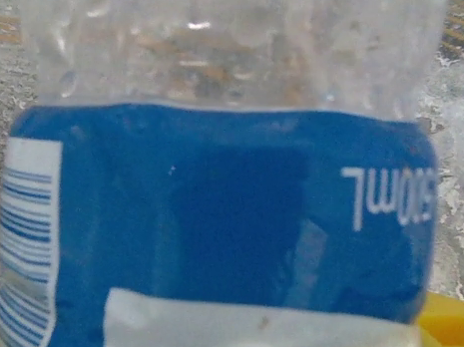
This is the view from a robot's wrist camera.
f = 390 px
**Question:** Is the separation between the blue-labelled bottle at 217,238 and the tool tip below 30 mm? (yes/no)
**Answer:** no

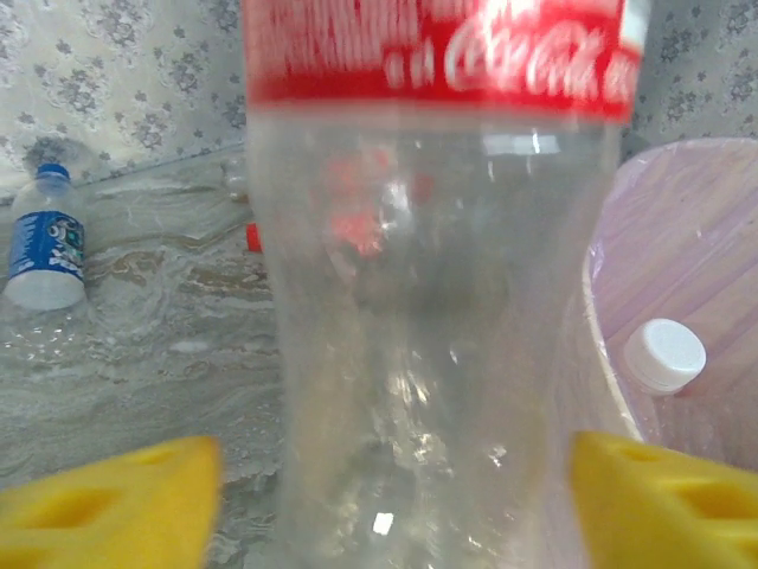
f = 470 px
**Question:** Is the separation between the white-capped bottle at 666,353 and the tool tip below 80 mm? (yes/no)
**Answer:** no

